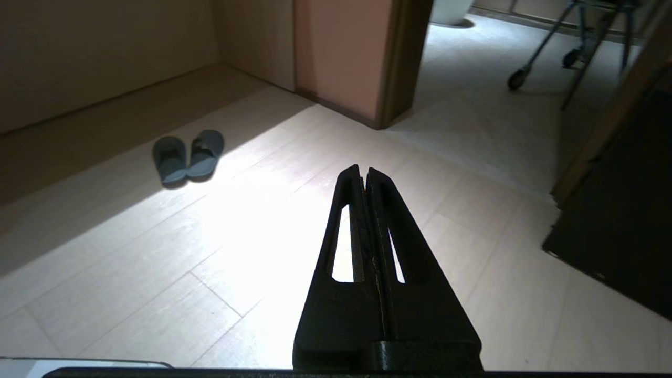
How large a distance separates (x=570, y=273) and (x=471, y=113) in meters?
0.868

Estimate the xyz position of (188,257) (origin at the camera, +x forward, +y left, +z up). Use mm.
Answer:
(881, 386, -175)

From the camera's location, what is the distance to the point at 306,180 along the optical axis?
1138 millimetres

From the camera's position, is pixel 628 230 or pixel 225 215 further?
pixel 225 215

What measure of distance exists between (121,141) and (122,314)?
0.721 meters

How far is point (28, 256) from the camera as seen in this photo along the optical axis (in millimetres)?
851

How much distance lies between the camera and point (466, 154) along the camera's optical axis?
130.5cm

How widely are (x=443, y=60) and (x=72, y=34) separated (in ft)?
5.952

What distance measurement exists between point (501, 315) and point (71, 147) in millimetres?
1450

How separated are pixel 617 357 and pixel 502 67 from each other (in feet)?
5.646

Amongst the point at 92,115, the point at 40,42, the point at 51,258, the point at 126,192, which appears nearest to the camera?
the point at 51,258

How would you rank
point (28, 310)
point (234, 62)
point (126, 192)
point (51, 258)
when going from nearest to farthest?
point (28, 310) → point (51, 258) → point (126, 192) → point (234, 62)

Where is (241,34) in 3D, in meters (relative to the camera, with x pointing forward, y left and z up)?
(1.580, 0.443, 0.723)

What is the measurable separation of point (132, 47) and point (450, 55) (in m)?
1.714

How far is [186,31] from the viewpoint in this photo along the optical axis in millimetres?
1559

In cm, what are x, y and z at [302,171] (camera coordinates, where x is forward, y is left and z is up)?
(117.3, 12.0, 6.4)

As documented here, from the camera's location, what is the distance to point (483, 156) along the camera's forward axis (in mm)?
1305

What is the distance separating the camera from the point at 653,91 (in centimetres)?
65.9

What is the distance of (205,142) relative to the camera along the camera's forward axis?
47.89 inches

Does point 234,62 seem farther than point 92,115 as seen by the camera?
Yes

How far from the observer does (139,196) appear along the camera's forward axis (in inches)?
40.80

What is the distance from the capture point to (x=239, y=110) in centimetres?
143.4

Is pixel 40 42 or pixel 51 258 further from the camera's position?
pixel 40 42
